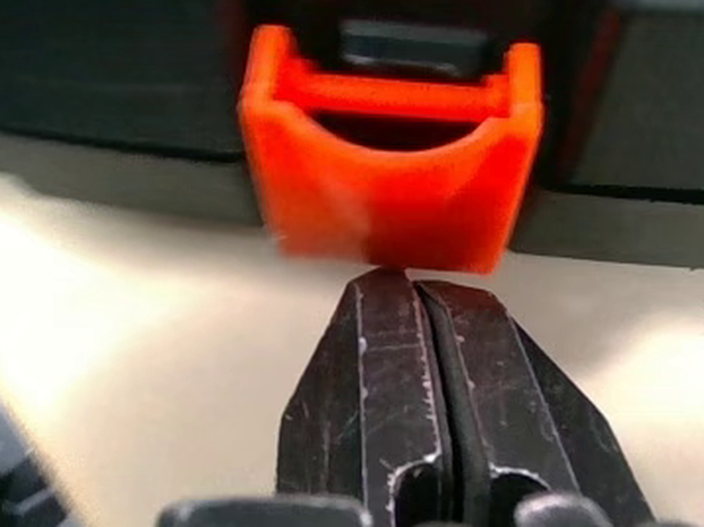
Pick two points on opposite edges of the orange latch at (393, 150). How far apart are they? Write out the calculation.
Actual span ≈ 2.8 cm
Opposite edges: (242, 140), (534, 161)
Apparent span = √((534 − 242)² + (161 − 140)²) = 293 px
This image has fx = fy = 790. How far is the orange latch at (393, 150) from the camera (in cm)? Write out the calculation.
Distance = focal length × actual span ÷ apparent span = 790 × 2.8 ÷ 293 = 7.5 cm
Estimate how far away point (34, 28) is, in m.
0.080
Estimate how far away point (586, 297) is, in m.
0.119
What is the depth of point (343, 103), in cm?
7.6
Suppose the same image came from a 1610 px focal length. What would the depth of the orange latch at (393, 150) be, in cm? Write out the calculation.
Distance = focal length × actual span ÷ apparent span = 1610 × 2.8 ÷ 293 = 15.4 cm
